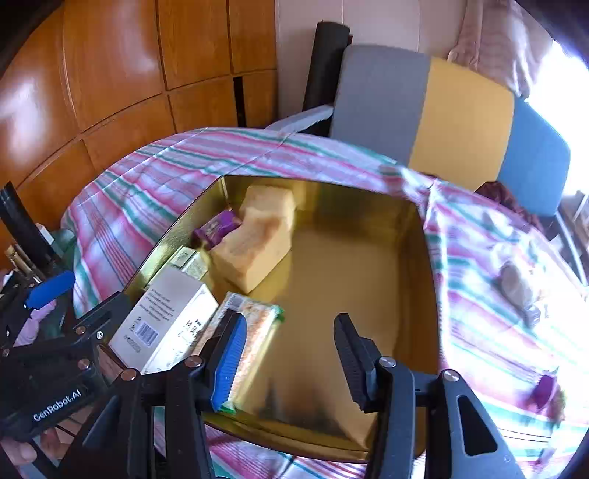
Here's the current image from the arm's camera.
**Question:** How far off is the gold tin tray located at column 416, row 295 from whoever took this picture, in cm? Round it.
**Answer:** 21cm.

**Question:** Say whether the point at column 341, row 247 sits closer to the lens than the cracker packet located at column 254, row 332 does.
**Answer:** Nope

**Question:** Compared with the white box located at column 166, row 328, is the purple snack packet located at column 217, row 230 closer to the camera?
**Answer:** Nope

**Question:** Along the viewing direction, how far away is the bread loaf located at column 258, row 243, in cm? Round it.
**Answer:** Somewhere near 22cm.

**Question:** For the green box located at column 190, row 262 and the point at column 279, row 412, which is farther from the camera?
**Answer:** It's the green box located at column 190, row 262.

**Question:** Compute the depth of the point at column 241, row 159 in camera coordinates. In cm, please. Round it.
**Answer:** The point at column 241, row 159 sits about 45cm away.

